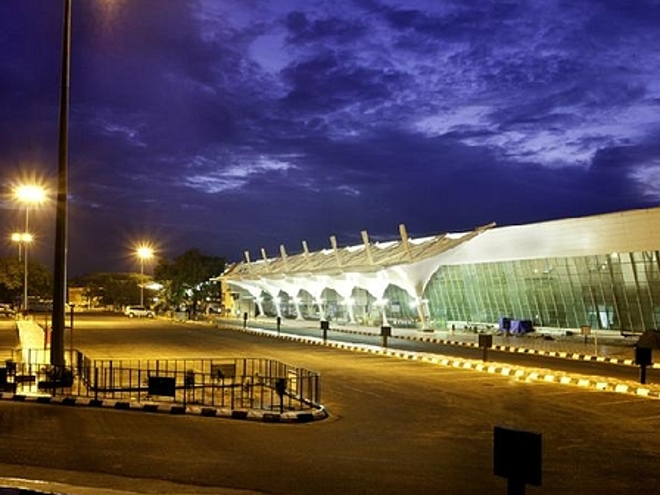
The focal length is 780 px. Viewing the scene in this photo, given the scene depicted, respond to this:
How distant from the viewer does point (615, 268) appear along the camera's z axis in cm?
4600

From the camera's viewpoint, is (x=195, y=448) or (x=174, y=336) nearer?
(x=195, y=448)

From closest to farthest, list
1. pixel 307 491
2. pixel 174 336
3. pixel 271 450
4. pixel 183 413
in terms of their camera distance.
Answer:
pixel 307 491 < pixel 271 450 < pixel 183 413 < pixel 174 336

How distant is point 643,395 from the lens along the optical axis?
19.5 meters

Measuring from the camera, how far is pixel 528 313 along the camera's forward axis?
54.2 metres

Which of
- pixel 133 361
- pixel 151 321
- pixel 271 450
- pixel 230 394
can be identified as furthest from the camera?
pixel 151 321

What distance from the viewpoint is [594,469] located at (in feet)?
35.3

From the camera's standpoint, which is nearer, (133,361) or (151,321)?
(133,361)

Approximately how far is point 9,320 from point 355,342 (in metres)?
46.1

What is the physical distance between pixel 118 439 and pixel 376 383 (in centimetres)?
1077

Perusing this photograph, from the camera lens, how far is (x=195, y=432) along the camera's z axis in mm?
13624

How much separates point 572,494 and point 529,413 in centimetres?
706

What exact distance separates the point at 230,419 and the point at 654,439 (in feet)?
25.5

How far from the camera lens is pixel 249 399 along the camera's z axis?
18573 mm

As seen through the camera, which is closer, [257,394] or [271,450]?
[271,450]

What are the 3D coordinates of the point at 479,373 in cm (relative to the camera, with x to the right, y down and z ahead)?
(492, 415, 2560)

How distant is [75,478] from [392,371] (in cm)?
1727

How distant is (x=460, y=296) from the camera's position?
61.4m

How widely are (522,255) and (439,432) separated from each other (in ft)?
132

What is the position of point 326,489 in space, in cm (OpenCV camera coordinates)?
(-4, 292, 939)

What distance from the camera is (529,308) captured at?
5396cm

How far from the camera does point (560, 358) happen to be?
33056 mm

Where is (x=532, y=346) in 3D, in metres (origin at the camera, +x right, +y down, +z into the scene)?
(9.92, 4.87, 38.05)
